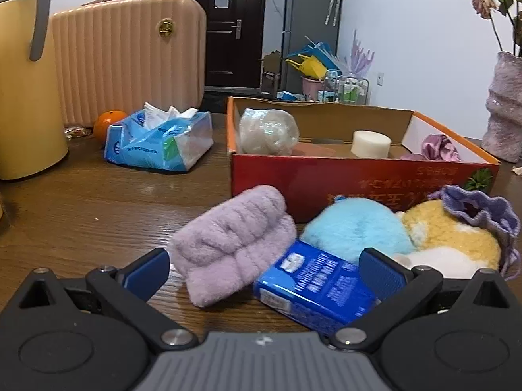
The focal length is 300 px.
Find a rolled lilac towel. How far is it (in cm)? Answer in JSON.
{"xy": [233, 244], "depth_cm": 19.5}
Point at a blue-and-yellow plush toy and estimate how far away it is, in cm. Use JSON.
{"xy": [405, 236], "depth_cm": 21.7}
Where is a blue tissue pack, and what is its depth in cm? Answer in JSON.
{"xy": [316, 289], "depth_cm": 17.5}
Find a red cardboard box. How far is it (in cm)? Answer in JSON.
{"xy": [362, 178], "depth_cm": 26.2}
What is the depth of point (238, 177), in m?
0.249
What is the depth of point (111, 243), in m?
0.233
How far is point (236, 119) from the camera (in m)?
0.389
